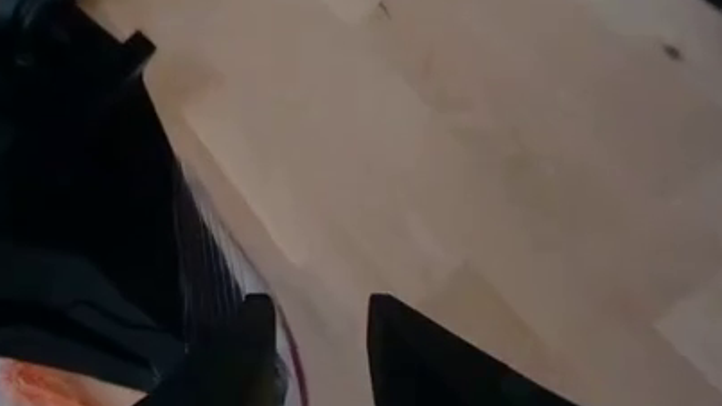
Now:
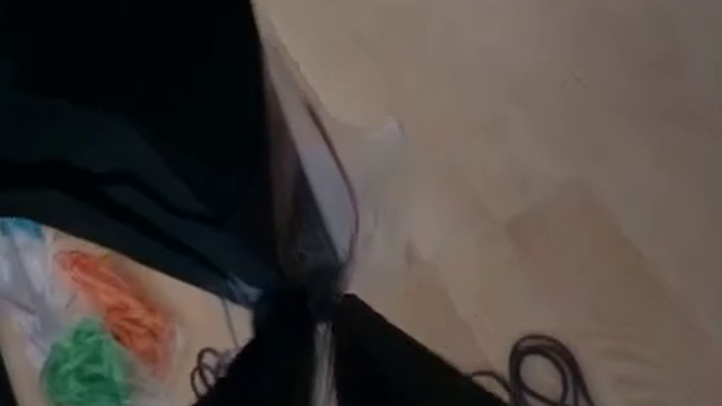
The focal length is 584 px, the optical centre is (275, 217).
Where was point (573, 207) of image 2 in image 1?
[468, 289]
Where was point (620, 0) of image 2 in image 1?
[483, 120]
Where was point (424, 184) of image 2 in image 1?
[344, 276]
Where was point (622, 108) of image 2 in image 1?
[495, 205]
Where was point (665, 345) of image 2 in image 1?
hidden
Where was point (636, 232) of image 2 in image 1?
[519, 307]
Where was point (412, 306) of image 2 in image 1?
[343, 388]
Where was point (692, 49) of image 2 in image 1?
[540, 156]
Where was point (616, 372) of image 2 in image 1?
out of view
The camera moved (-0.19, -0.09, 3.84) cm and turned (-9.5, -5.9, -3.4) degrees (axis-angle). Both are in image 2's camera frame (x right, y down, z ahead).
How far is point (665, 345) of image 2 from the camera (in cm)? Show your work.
Match in image 1: hidden, so can't triangulate
Depth by eye ~ 24.2 cm
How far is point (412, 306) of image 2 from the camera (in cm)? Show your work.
Match in image 1: (343, 388)
Lens distortion: small
With the camera's turn undone = (343, 388) rotated by (9.5, 5.9, 3.4) degrees = (394, 294)
Shift in x = 394 - 412 = -18 px
Pixels from centre = 394 - 275 = 119 px
Depth = (focal length * move right - pixels from centre * move ahead) / shift = (584 * (-0.19) - 119 * 3.84) / (-18) = (-110.96 - 456.96) / (-18) = -567.92 / (-18) = 31.6 cm
